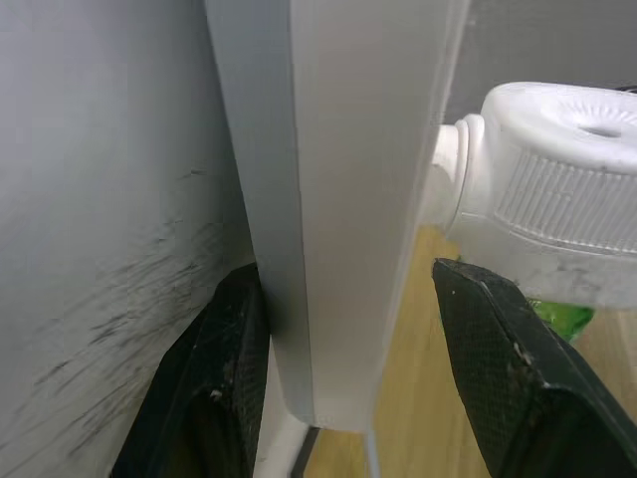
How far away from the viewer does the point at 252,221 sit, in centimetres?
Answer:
I'd estimate 7.0 centimetres.
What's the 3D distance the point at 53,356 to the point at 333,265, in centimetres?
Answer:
I get 5.1 centimetres.
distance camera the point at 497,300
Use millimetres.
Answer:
Its depth is about 71 millimetres.
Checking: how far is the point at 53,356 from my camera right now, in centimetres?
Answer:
Looks like 6.5 centimetres.
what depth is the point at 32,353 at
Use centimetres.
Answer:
6.2 centimetres from the camera.
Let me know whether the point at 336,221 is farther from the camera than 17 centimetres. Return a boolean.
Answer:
false
